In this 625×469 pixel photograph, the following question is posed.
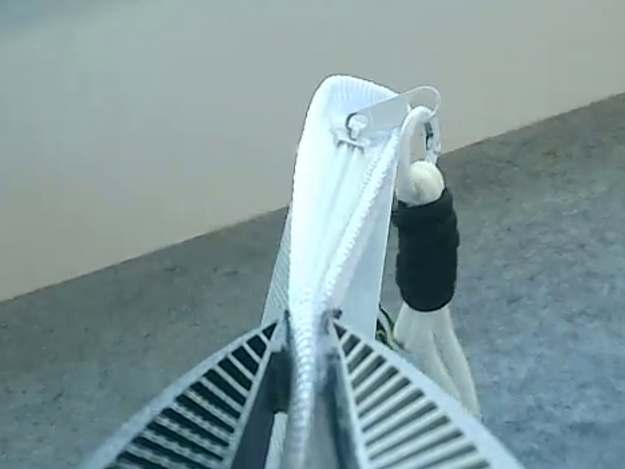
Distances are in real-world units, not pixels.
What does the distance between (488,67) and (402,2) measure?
115 millimetres

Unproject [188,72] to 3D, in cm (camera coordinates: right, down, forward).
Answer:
(-11.0, -14.4, 54.3)

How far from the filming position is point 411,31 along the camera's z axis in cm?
56.2

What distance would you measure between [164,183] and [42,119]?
12.3 cm

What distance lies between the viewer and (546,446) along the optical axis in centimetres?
33.8

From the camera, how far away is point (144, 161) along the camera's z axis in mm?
583

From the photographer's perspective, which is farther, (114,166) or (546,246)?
(114,166)

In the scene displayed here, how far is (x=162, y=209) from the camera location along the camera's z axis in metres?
0.620

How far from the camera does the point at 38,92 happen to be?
523 millimetres

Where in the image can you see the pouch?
(331, 202)

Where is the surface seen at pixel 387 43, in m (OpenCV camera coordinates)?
(0.070, -0.177, 0.564)

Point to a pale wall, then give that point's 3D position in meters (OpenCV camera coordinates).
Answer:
(87, 124), at (-0.203, -0.099, 0.549)

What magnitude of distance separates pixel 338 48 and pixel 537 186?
8.52 inches

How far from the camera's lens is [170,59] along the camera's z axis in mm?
532

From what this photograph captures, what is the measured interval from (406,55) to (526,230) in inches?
8.43

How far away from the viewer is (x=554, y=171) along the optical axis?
500 millimetres

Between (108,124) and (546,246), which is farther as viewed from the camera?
(108,124)

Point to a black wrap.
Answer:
[426, 250]

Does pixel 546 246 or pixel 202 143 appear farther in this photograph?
pixel 202 143

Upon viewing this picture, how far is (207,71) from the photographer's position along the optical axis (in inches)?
21.48
